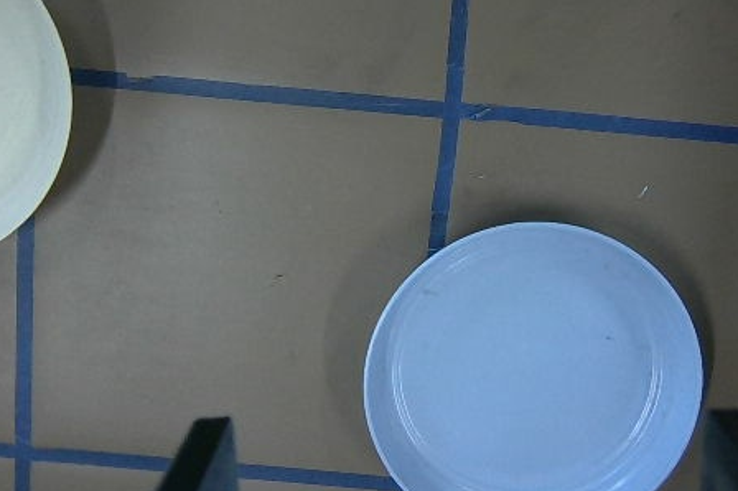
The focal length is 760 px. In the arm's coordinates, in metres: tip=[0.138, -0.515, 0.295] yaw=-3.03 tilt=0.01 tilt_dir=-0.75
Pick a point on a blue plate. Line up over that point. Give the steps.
Blue plate: at (532, 376)
Where the gripper would land: (432, 208)
Error right in the picture ≈ 0.061 m
Error up in the picture ≈ -0.108 m
Picture right, in the arm's axes = (cos(yaw), sin(yaw)) = (cos(-3.03), sin(-3.03)) = (-0.994, -0.111)
Picture up, in the arm's axes = (-sin(yaw), cos(yaw)) = (0.111, -0.994)
Move = error right · picture right + error up · picture up = 0.061 · (-0.994, -0.111) + (-0.108) · (0.111, -0.994) = (-0.073, 0.101) m
Goal = tip + move = (0.138, -0.515) + (-0.073, 0.101) = (0.065, -0.414) m
Distance to move = √((-0.073)² + 0.101²) = 0.125 m
Lined up before the move (within 0.02 m)? 0.125 ≥ 0.02, so no
